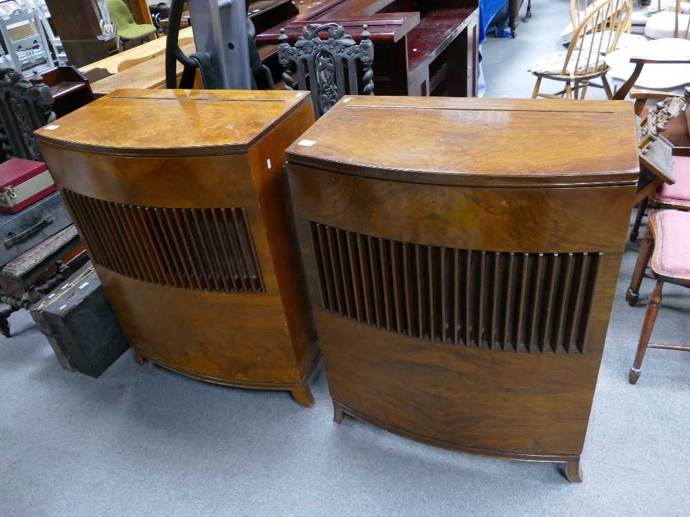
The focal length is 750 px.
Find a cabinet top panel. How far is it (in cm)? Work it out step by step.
Position in the image: (474, 140)
Edges: (294, 143), (634, 143)
Size in the image = 634 - 294 = 340 px
True size ~ 85.3 cm
Depth = focal length * true size / size in the image = 750 * 85.3 / 340 = 188.2 cm
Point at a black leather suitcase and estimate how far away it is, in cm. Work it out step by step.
Position in the image: (81, 324)
Edges: (64, 282), (100, 373)
Size in the image = sqrt((100 - 64)**2 + (373 - 282)**2) = 98 px
True size ~ 35.3 cm
Depth = focal length * true size / size in the image = 750 * 35.3 / 98 = 270.2 cm
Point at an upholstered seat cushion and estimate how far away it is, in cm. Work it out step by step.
Position in the image: (573, 64)
Edges: (529, 67), (603, 63)
Size in the image = sqrt((603 - 529)**2 + (67 - 63)**2) = 74 px
True size ~ 39.2 cm
Depth = focal length * true size / size in the image = 750 * 39.2 / 74 = 397.3 cm
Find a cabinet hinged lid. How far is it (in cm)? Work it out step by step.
Position in the image: (174, 123)
Edges: (35, 133), (308, 102)
Size in the image = sqrt((308 - 35)**2 + (133 - 102)**2) = 275 px
True size ~ 81.2 cm
Depth = focal length * true size / size in the image = 750 * 81.2 / 275 = 221.5 cm
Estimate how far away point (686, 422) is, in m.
2.32
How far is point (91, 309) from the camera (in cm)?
268.8
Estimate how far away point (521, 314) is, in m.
1.93
